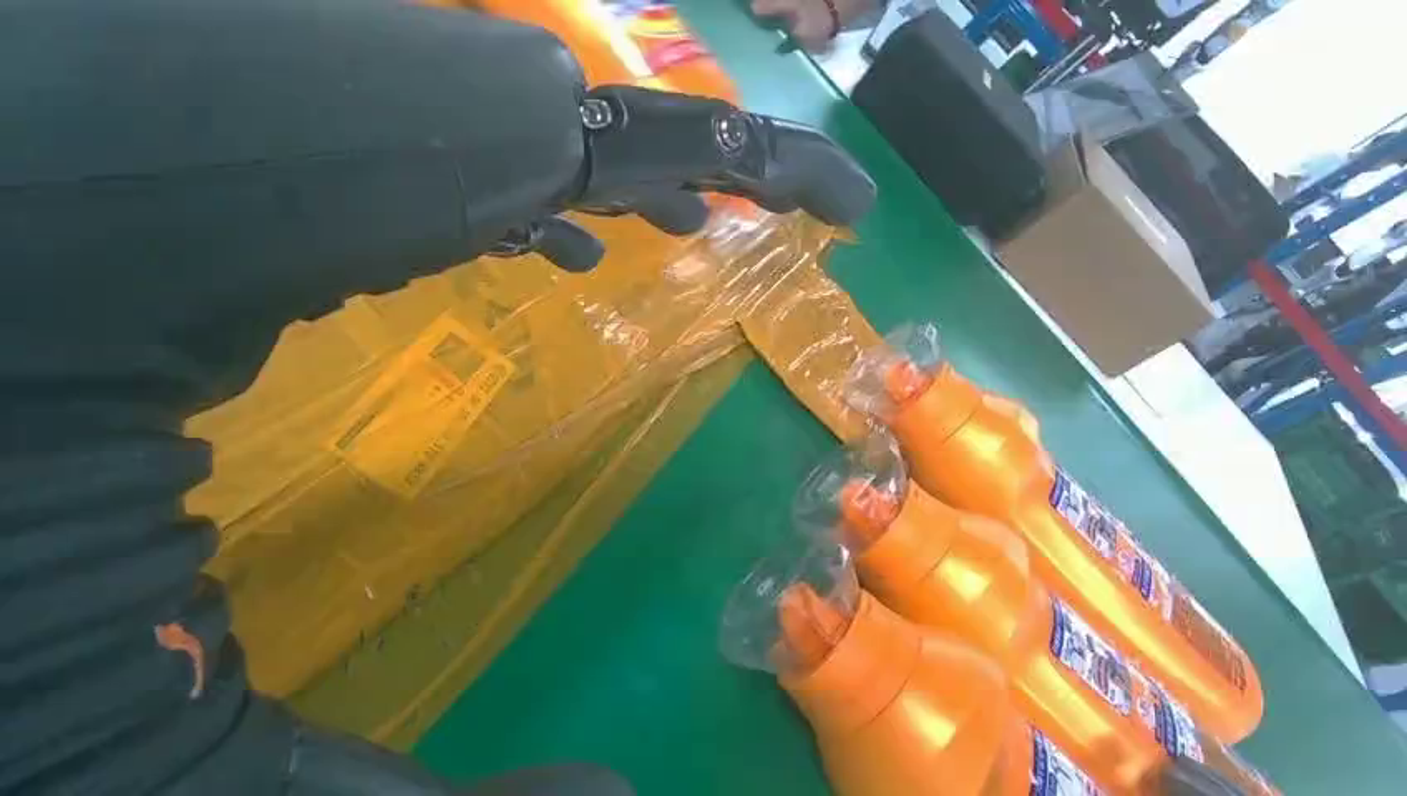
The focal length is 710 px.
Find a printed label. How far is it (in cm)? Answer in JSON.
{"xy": [1082, 650], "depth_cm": 31.1}
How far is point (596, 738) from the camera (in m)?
0.230
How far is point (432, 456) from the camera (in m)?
0.243
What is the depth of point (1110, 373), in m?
0.778
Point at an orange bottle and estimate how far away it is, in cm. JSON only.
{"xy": [939, 556], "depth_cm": 30.4}
